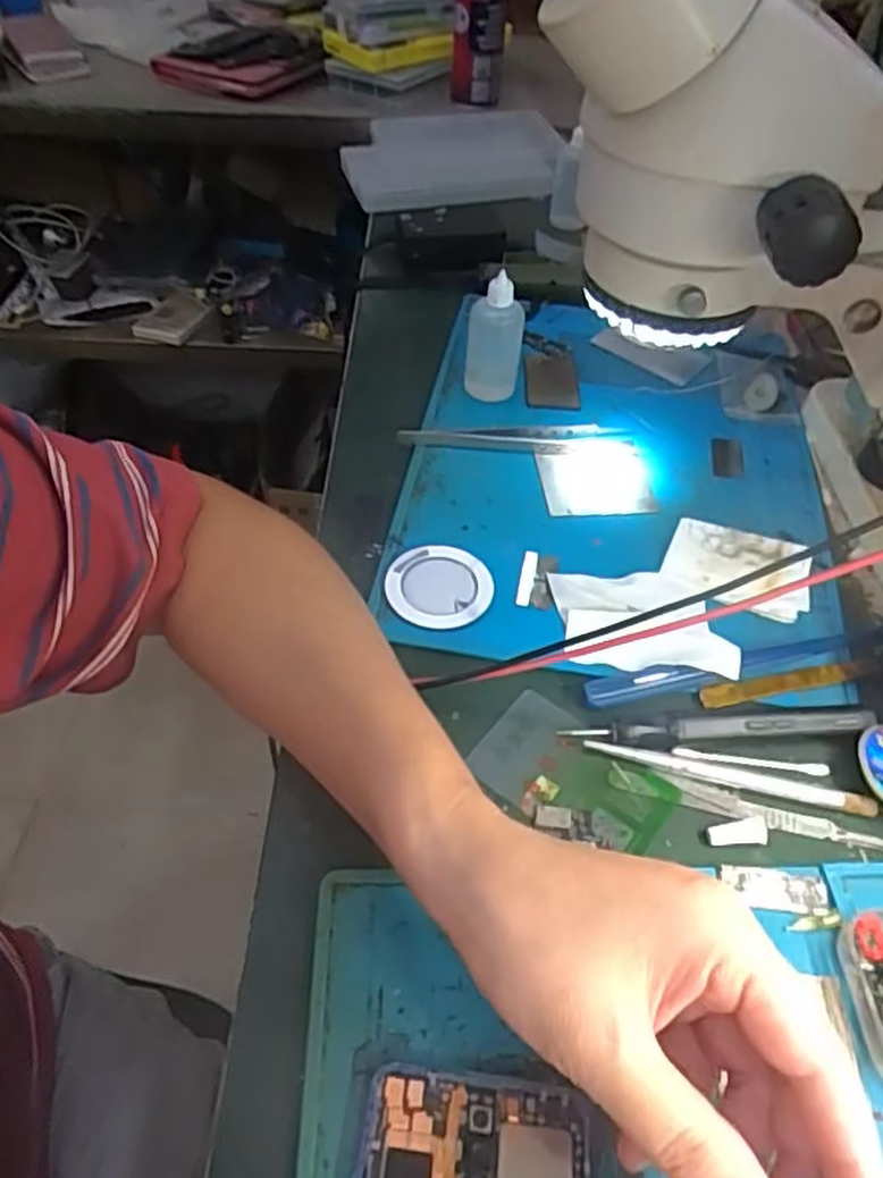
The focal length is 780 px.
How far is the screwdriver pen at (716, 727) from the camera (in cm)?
36.0
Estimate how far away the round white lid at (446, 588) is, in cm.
42.1
